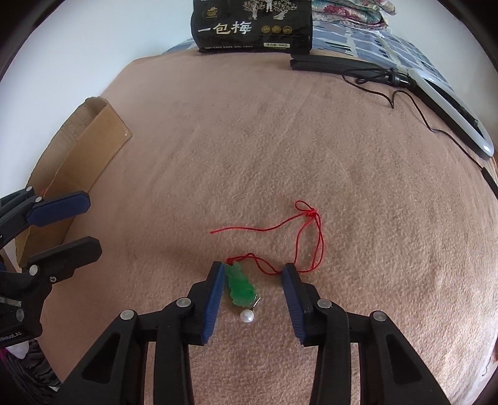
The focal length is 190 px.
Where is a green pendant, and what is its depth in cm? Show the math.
Position in the image: (242, 294)
Endpoints: (228, 287), (249, 282)
Span in the image = sqrt((249 - 228)^2 + (287 - 282)^2) = 22 px
Real span ≈ 1.4 cm
Distance from the camera = focal length * real span / span in the image = 190 * 1.4 / 22 = 12.1 cm
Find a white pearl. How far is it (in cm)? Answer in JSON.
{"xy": [246, 315], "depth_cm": 11.1}
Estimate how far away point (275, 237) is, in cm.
13.2
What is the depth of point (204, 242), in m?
0.138
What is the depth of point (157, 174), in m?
0.172
